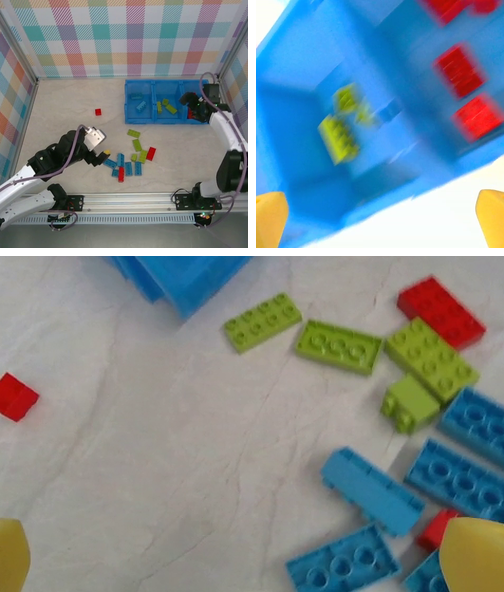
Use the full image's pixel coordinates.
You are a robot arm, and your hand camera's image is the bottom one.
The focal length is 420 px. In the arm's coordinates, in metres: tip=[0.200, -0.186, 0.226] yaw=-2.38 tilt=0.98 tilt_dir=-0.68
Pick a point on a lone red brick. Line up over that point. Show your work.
Lone red brick: at (11, 395)
Where the gripper would land: (293, 589)
Offset right in the image ≈ -0.235 m
Offset up in the image ≈ 0.158 m
Image right, in the arm's axes = (cos(yaw), sin(yaw)) = (cos(-2.38), sin(-2.38)) = (-0.724, -0.690)
Image up, in the arm's axes = (-sin(yaw), cos(yaw)) = (0.690, -0.724)
Move = offset right × image right + offset up × image up = -0.235 × (-0.724, -0.690) + 0.158 × (0.690, -0.724) = (0.279, 0.048) m
Goal = tip + move = (0.200, -0.186) + (0.279, 0.048) = (0.479, -0.138) m
Length of the move = √(0.279² + 0.048²) = 0.283 m
Lined up already (within 0.02 m)? 0.283 ≥ 0.02, so no
